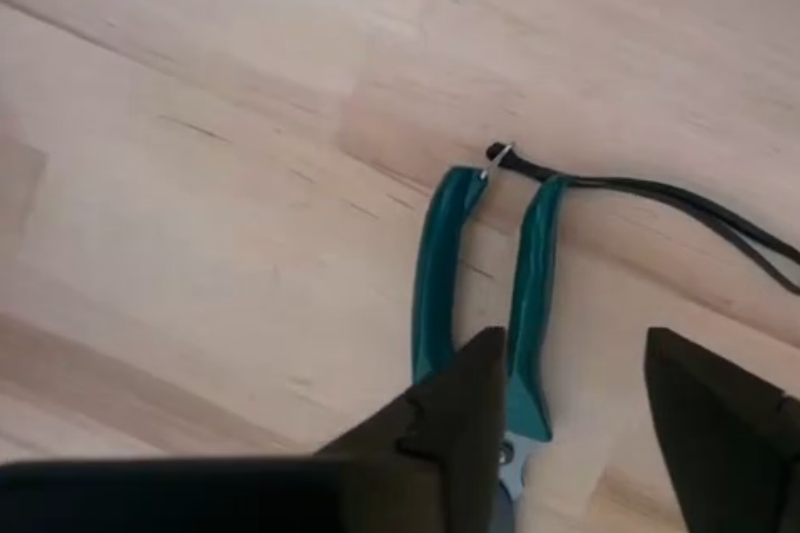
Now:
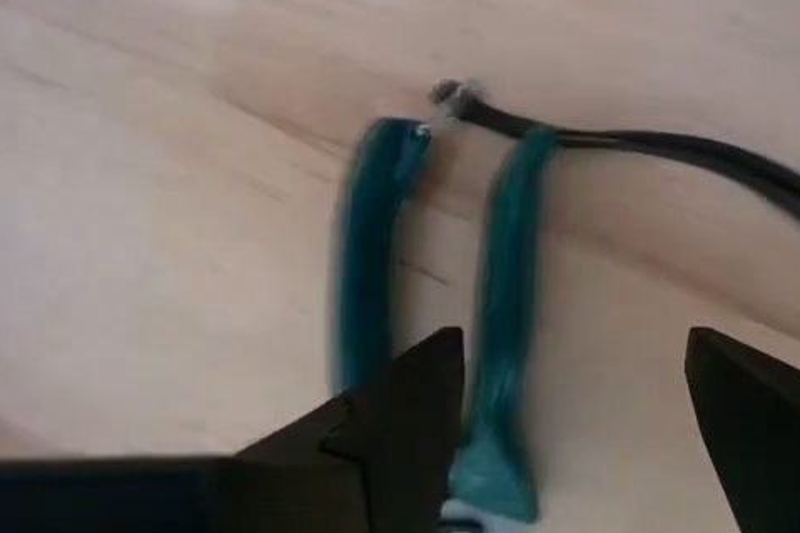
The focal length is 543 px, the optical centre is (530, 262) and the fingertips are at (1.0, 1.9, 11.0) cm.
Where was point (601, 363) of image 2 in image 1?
[594, 333]
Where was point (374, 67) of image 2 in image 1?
[445, 132]
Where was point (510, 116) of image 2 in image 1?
[536, 166]
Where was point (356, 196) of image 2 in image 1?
[433, 216]
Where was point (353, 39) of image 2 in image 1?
[431, 113]
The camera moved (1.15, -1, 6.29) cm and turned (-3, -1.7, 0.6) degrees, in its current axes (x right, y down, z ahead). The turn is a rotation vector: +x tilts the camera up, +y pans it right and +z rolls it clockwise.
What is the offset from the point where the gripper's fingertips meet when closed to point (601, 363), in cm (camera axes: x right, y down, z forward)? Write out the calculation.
In image 1: (594, 333)
Lens distortion: small
With the camera's turn undone = (594, 333) rotated by (3, 1.7, -0.6) degrees = (611, 304)
Disparity in y = 304 - 363 = -59 px
Pixels from centre = 304 - 262 = 42 px
Depth = (focal length * move down - pixels from centre * move ahead) / disparity = (543 * (-1) - 42 * 6.29) / (-59) = (-543 - 264.18) / (-59) = -807.18 / (-59) = 13.7 cm
Right of the camera = (x - centre x) * depth / focal length = (601 - 530) * 13.7 / 543 = 1.8 cm
Down from the camera = (y - centre y) * depth / focal length = (363 - 262) * 13.7 / 543 = 2.5 cm
From the fingertips = (right, down, depth) - fingertips = (1.8, 2.5, 13.7) - (1.0, 1.9, 11.0) = (0.8, 0.6, 2.7) cm
Would closing now pinch that exact spot? no
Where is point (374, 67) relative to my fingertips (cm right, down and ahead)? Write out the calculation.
In image 1: (445, 132)
Lens distortion: small
With the camera's turn undone = (445, 132) rotated by (3, 1.7, -0.6) degrees = (459, 103)
Disparity in x = 459 - 374 = 85 px
Pixels from centre = 459 - 530 = -71 px
Depth = (focal length * move right - pixels from centre * move ahead) / disparity = (543 * 1.15 - (-71) * 6.29) / 85 = (624.45 - (-446.59)) / 85 = 1071.04 / 85 = 12.6 cm
Right of the camera = (x - centre x) * depth / focal length = (374 - 530) * 12.6 / 543 = -3.6 cm
Down from the camera = (y - centre y) * depth / focal length = (67 - 262) * 12.6 / 543 = -4.5 cm
From the fingertips = (right, down, depth) - fingertips = (-3.6, -4.5, 12.6) - (1.0, 1.9, 11.0) = (-4.6, -6.4, 1.6) cm
Would closing now pinch that exact spot? no
